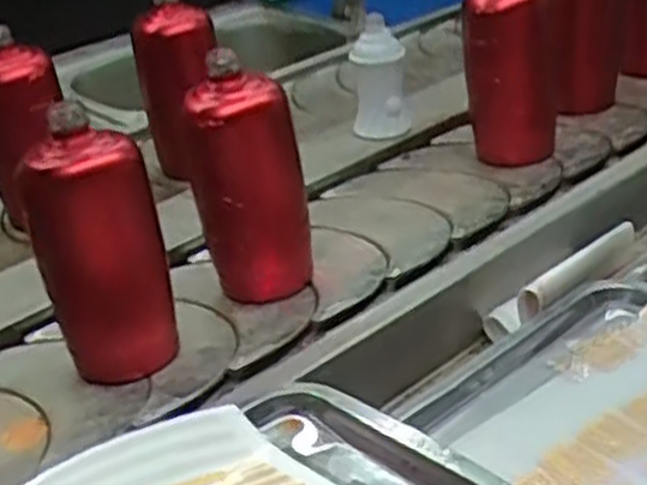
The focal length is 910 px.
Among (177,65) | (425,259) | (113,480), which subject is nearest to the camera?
(113,480)

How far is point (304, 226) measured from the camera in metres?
0.710

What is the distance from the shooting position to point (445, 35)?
4.726ft

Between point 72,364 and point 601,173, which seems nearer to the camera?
point 72,364

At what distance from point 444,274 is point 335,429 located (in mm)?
218

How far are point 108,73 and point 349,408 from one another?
38.45 inches

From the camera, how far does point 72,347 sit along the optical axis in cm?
64.5

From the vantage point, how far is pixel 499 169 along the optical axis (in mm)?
883

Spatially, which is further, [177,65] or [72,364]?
[177,65]

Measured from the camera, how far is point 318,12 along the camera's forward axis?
1.794 metres

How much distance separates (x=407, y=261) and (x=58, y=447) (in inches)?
12.61

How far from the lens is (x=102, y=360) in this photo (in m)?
0.644

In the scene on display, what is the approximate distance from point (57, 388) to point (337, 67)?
69.4 cm

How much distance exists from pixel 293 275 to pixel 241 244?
4.9 centimetres

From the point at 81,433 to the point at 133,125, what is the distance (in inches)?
28.92

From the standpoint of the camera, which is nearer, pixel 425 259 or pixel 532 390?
pixel 532 390

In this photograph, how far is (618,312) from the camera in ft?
2.169

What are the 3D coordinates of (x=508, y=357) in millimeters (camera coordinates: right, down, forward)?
(127, 79, 627)

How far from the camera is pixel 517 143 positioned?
2.771 feet

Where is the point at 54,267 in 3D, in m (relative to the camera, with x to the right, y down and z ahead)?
(-0.183, 0.017, 0.618)

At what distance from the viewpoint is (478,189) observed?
0.852 meters

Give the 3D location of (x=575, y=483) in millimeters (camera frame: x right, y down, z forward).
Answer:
(143, 137, 517)

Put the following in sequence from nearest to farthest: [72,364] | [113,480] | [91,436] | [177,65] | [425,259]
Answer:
1. [113,480]
2. [91,436]
3. [72,364]
4. [425,259]
5. [177,65]
